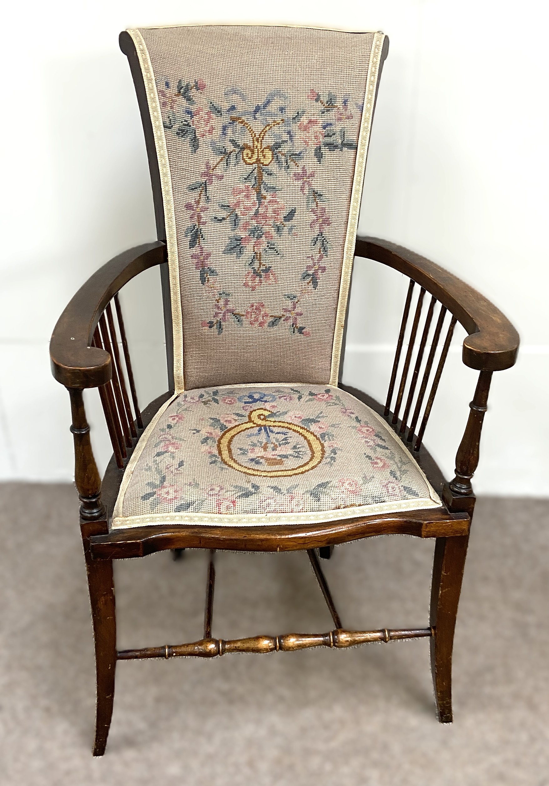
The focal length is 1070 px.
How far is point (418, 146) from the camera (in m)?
1.969
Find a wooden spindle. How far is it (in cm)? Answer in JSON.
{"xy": [273, 644], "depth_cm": 158.6}
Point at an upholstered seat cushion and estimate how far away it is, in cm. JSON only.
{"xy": [267, 461], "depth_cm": 157.9}
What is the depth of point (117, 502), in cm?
151.5
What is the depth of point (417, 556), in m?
2.088
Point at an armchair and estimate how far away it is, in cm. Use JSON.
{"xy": [265, 340], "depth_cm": 178.0}
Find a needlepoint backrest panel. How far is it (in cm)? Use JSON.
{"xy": [260, 192], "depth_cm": 171.9}
